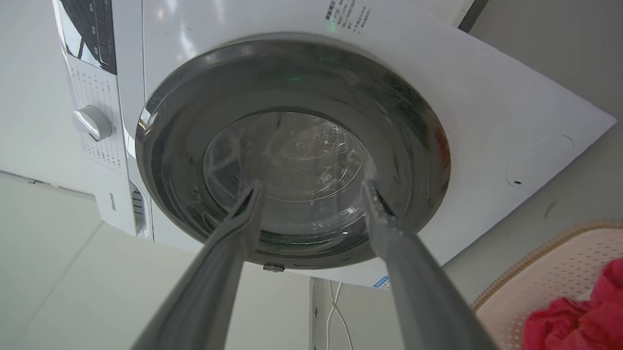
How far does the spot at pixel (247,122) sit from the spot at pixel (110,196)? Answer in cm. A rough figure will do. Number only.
35

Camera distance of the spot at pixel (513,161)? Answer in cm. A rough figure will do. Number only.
41

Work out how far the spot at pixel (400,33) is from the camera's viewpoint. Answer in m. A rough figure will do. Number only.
0.28

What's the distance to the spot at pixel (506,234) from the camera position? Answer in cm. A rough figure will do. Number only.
53

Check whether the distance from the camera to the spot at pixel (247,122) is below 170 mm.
no

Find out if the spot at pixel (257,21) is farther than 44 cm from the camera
no

